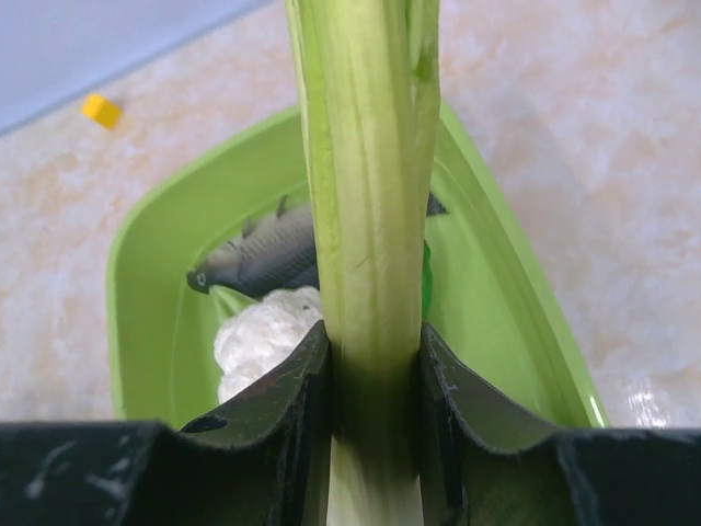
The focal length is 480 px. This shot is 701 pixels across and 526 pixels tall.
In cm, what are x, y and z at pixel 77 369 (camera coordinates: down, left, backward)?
(9.9, 25.2, -45.7)

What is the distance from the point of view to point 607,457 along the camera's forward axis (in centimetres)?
3.1

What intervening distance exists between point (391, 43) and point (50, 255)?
52.8 centimetres

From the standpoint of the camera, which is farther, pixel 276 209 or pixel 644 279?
pixel 276 209

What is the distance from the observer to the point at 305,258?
344 millimetres

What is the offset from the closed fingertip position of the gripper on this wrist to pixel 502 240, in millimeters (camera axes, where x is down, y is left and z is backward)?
(-35, -82, -128)

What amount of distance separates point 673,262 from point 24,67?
66.9 centimetres

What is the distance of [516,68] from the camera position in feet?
1.222

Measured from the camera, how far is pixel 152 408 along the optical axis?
34.1 cm

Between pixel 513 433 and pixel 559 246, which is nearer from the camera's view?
pixel 513 433

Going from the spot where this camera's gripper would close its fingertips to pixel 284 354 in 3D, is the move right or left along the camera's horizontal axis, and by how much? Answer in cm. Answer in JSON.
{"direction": "left", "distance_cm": 4.7}

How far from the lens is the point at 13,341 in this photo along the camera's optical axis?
0.500 m

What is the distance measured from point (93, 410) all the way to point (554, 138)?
1.482 ft

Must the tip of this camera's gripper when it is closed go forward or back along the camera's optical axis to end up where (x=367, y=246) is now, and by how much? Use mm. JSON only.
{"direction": "back", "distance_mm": 42}

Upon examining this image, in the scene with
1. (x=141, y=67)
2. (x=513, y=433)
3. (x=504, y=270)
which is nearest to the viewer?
(x=513, y=433)

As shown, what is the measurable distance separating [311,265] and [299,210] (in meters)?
0.051

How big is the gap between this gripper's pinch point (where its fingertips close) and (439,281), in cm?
20.6

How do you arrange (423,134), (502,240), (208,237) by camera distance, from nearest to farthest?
(423,134), (502,240), (208,237)

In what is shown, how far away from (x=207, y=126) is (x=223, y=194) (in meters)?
0.132

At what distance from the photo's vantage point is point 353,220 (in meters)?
0.106

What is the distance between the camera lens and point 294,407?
8.2 centimetres

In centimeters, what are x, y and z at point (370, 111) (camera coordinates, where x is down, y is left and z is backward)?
(-3.2, -0.4, -9.9)

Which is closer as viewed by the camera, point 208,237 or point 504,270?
point 504,270

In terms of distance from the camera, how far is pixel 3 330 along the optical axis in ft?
1.673

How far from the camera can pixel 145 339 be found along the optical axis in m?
0.361

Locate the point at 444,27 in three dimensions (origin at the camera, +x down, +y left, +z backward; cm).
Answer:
(-20.7, -8.3, -41.0)

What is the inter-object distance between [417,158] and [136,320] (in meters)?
0.312
